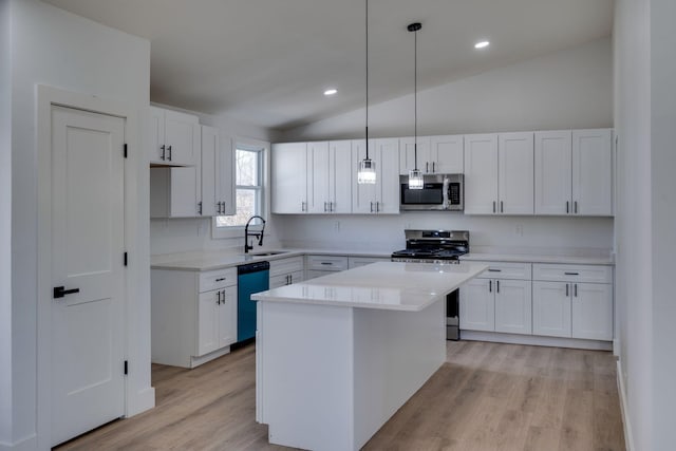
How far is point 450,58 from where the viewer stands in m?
5.28

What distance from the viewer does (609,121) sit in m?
5.58

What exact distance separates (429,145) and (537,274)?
180cm

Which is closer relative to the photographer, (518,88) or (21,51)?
(21,51)

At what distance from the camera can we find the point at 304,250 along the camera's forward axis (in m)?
6.36

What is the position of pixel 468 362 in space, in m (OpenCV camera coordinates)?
(1.16, 1.22, 4.74)

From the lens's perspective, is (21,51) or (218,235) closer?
(21,51)

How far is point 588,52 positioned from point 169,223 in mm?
4667

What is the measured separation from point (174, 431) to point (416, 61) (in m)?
3.88

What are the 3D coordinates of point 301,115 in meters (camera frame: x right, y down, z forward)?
(-0.44, -1.33, 6.45)

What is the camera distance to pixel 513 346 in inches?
210

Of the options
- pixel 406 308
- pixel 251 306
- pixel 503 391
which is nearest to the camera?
pixel 406 308

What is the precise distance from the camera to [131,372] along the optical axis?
3.51 metres

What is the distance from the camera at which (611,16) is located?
487cm

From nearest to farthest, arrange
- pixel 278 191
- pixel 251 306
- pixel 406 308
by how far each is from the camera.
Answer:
pixel 406 308 < pixel 251 306 < pixel 278 191

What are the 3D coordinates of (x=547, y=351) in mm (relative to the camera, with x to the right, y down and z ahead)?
(2032, 1218, 5160)

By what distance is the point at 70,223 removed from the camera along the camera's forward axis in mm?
3109

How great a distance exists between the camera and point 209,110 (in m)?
5.51

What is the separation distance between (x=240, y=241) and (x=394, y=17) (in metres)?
3.14

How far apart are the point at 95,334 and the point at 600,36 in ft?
17.7

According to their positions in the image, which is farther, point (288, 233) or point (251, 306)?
point (288, 233)

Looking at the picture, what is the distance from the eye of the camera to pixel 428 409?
3604mm

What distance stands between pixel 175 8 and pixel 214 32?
454 millimetres
